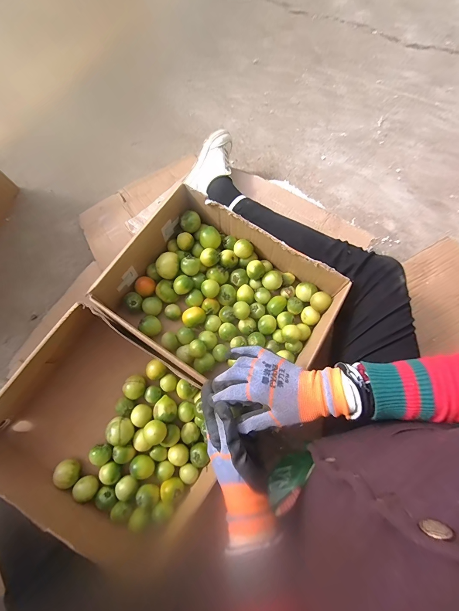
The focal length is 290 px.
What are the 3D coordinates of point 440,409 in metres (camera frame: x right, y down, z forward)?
(0.228, 0.112, 0.314)

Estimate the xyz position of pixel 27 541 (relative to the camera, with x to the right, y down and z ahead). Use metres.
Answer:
(-0.295, 0.345, 0.424)

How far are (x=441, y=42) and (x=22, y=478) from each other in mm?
1494

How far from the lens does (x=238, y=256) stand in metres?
0.559

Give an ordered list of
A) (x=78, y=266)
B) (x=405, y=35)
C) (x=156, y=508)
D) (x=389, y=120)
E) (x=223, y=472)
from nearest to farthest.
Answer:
1. (x=223, y=472)
2. (x=156, y=508)
3. (x=78, y=266)
4. (x=389, y=120)
5. (x=405, y=35)

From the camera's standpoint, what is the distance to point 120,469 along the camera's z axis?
490 millimetres

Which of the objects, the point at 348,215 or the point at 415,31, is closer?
the point at 348,215

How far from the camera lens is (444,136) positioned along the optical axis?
0.794 m

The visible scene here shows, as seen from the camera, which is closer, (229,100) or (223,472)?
(223,472)

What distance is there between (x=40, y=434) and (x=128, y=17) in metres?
1.218

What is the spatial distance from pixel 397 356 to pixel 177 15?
3.822 feet

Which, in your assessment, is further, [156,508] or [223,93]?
[223,93]

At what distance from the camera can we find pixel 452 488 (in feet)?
0.650

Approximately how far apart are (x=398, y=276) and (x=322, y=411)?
0.280 m

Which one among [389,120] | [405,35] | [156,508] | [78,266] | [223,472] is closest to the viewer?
[223,472]

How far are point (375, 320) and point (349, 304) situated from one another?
0.161ft

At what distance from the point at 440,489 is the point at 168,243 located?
1.749 feet

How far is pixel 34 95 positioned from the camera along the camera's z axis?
872 millimetres

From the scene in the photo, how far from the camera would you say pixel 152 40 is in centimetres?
89.0

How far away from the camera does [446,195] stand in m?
0.750

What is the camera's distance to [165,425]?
489 mm

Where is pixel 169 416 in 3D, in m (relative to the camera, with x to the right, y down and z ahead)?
(-0.104, 0.191, 0.499)

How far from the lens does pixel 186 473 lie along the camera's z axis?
1.629 feet
